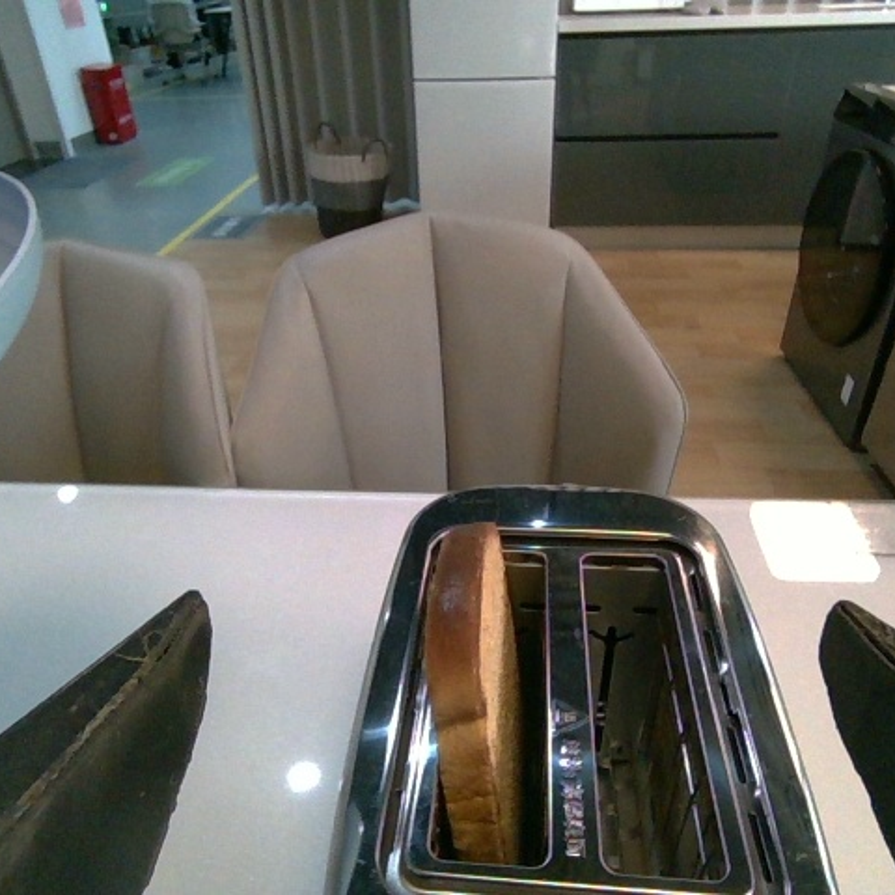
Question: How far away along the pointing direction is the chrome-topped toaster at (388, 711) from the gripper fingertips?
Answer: 4.3 inches

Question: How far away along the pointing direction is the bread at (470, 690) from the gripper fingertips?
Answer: 3.5 inches

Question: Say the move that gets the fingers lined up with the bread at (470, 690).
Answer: left 0.1 inches, then down 4.4 inches

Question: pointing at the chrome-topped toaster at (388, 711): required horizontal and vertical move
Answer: left 1.2 inches, then down 5.7 inches

